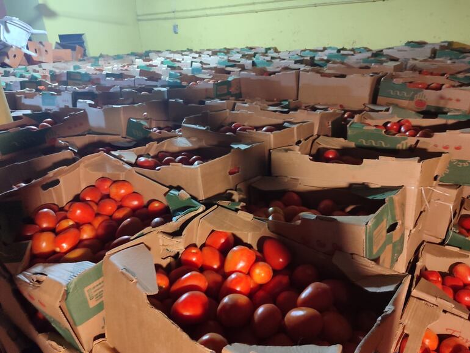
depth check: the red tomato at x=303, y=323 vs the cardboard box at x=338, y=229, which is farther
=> Out of the red tomato at x=303, y=323 and the cardboard box at x=338, y=229, the one further from the camera is the cardboard box.
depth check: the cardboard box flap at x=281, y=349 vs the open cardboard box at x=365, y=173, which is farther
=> Out of the cardboard box flap at x=281, y=349 and the open cardboard box at x=365, y=173, the one further from the camera is the open cardboard box.
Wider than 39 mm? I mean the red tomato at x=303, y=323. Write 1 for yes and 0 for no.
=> 1
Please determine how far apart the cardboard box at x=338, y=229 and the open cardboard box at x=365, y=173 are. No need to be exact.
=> A straight line from the cardboard box at x=338, y=229 to the open cardboard box at x=365, y=173 would be 292 mm long.
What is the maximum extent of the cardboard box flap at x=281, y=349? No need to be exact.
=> At its longest, the cardboard box flap at x=281, y=349 measures roughly 167 mm.
